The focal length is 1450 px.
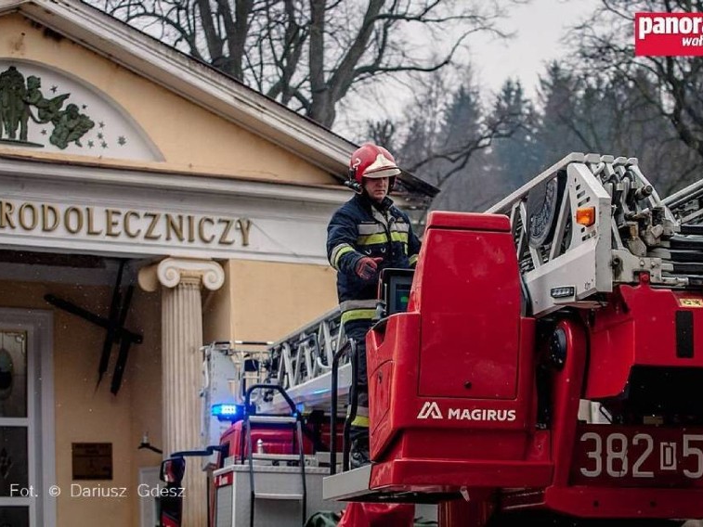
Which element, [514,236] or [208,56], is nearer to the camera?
[514,236]

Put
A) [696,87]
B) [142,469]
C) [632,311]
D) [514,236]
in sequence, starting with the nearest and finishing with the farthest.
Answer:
1. [632,311]
2. [514,236]
3. [142,469]
4. [696,87]

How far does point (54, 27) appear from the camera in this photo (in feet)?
59.9

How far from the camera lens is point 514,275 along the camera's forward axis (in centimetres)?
633

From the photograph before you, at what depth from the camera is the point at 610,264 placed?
5988mm

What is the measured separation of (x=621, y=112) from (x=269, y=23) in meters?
7.64

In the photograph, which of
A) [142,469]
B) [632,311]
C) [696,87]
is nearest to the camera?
[632,311]

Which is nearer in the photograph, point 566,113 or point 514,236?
point 514,236

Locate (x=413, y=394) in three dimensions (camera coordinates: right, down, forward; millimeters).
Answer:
(267, 565, 6236)

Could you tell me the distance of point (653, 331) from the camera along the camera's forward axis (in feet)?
19.2

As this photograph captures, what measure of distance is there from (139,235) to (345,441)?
452 inches

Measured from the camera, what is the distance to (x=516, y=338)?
6311 millimetres

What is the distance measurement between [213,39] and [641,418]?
76.8ft

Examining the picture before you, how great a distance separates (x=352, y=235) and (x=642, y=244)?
7.80 feet

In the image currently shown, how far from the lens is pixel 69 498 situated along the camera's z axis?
20170mm

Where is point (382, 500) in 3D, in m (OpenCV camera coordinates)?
(0.16, 1.20, 7.35)

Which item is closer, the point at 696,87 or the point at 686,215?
the point at 686,215

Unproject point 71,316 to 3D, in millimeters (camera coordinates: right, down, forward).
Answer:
(-4000, 764, 20811)

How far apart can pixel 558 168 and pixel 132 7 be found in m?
22.7

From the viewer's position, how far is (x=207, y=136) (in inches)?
756

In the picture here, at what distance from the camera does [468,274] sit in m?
6.31

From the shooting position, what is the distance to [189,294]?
61.3 feet

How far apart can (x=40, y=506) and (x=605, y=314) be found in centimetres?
1537
